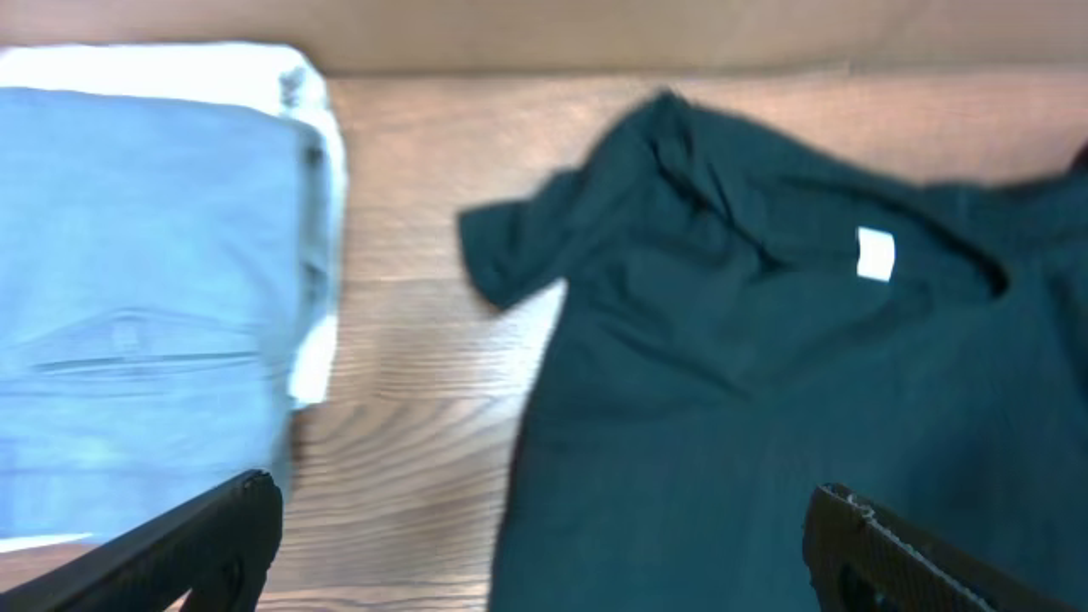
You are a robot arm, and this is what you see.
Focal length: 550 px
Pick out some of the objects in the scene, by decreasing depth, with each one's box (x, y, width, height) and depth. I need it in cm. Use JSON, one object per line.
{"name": "dark green shirt", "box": [461, 94, 627, 518], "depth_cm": 42.3}
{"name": "white folded cloth", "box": [0, 42, 348, 366], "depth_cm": 34.6}
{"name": "folded blue jeans", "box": [0, 88, 325, 453], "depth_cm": 29.4}

